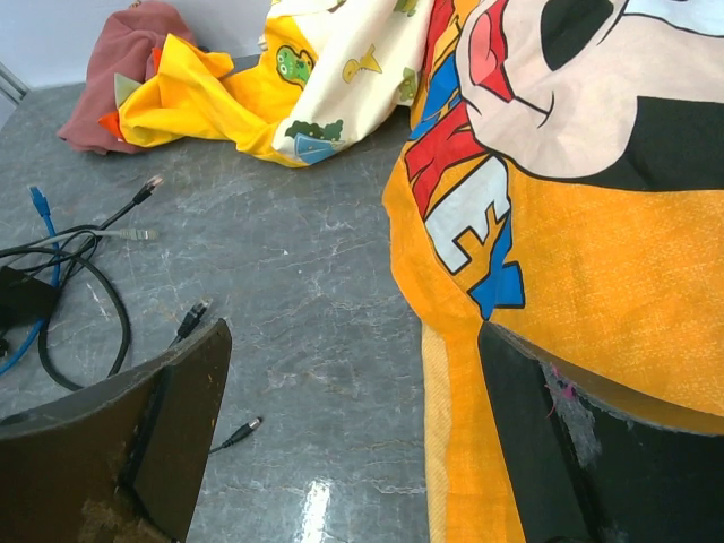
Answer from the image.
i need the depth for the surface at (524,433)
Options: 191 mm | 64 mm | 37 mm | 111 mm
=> 111 mm
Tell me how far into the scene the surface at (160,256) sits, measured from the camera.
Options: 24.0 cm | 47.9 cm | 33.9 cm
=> 47.9 cm
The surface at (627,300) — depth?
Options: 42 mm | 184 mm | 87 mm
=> 184 mm
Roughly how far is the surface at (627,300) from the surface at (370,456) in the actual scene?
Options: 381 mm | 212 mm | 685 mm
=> 212 mm
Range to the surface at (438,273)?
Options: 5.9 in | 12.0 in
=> 12.0 in
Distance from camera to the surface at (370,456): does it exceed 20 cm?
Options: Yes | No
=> Yes
